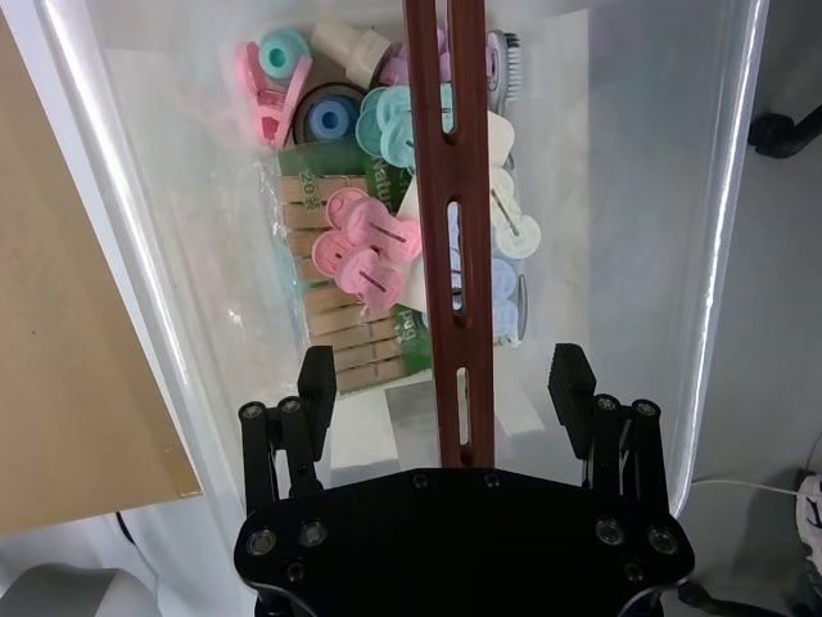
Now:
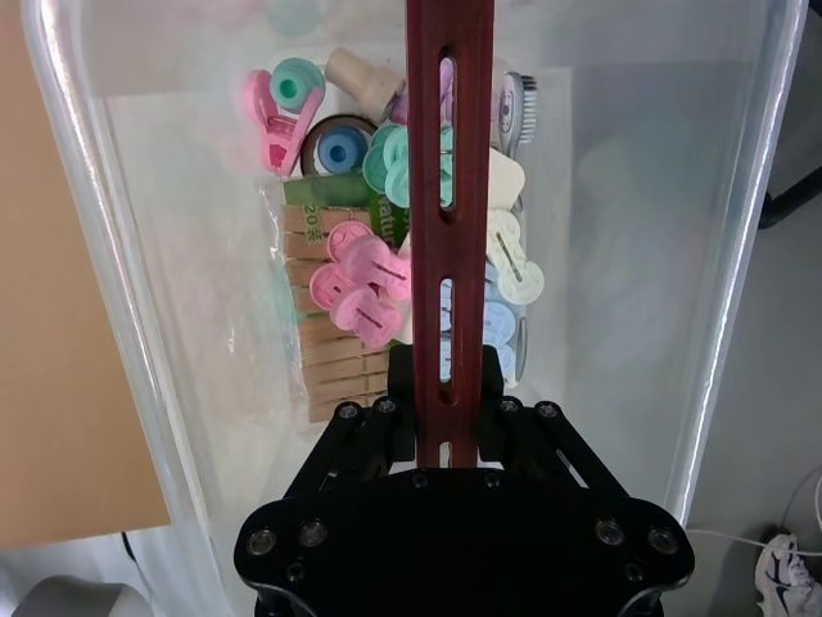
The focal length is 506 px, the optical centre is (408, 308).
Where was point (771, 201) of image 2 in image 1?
[794, 127]
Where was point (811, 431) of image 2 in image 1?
out of view
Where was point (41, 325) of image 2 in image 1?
out of view
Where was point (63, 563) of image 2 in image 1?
[54, 549]
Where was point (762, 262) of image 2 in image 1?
[784, 195]
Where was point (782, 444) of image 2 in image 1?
[805, 387]
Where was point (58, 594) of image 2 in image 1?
[45, 583]
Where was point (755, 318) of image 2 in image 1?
[777, 256]
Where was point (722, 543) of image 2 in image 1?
[744, 492]
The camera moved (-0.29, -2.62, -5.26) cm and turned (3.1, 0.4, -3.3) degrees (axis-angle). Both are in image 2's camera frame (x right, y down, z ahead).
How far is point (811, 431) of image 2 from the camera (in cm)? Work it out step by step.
In image 1: out of view, so can't triangulate
Depth ≈ 117.1 cm
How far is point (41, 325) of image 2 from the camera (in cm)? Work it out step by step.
In image 1: out of view, so can't triangulate
Depth ≈ 38.8 cm
